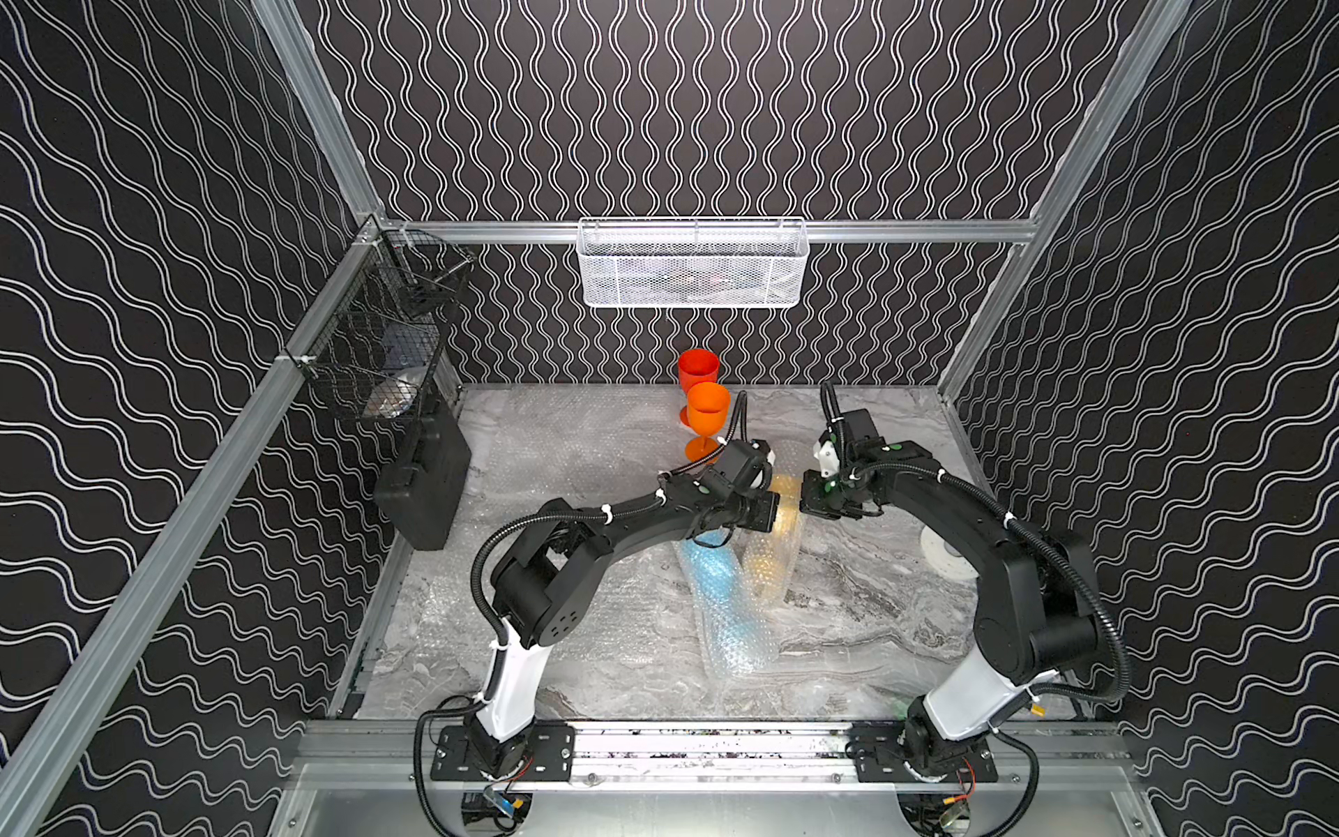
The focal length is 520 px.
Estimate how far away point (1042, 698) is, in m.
0.517
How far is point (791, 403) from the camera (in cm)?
121.2
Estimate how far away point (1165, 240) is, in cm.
70.3
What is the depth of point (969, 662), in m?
0.575
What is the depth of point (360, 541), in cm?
91.4
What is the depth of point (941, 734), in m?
0.641
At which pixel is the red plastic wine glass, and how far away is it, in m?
(699, 365), 1.084 m
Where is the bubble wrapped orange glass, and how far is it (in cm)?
(648, 628), 87.8 cm
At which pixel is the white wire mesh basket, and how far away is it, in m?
(669, 257), 0.610 m
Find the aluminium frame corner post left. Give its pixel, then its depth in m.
(346, 155), 0.830 m
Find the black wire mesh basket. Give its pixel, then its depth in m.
(375, 351), 0.955 m
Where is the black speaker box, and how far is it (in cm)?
(420, 493), 83.0 cm
